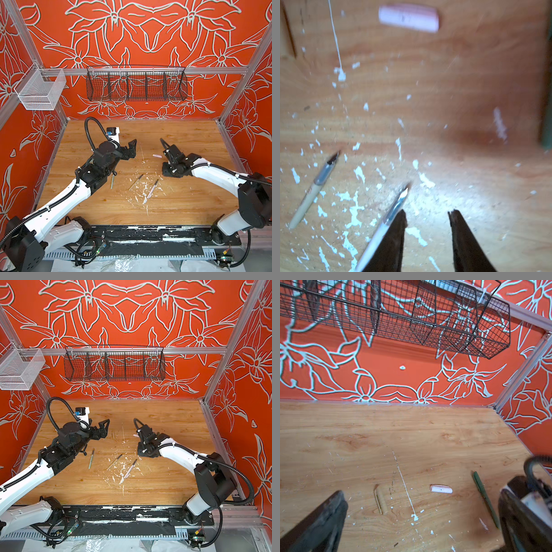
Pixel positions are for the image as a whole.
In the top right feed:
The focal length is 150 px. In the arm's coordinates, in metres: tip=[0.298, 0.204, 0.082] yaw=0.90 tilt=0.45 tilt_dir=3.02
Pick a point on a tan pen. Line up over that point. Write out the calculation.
Tan pen: pixel (313, 191)
Where the gripper would land: (442, 178)
Error right in the image ≈ -0.156 m
Error up in the image ≈ -0.024 m
Image right, in the arm's axes = (cos(yaw), sin(yaw)) = (cos(0.90), sin(0.90)) = (0.622, 0.783)
Image up, in the arm's axes = (-sin(yaw), cos(yaw)) = (-0.783, 0.622)
Move = error right · image right + error up · image up = -0.156 · (0.622, 0.783) + (-0.024) · (-0.783, 0.622) = (-0.078, -0.137) m
Goal = tip + move = (0.298, 0.204) + (-0.078, -0.137) = (0.220, 0.067) m
Distance to move = √((-0.078)² + (-0.137)²) = 0.158 m
Already lined up (within 0.02 m)? 0.158 ≥ 0.02, so no
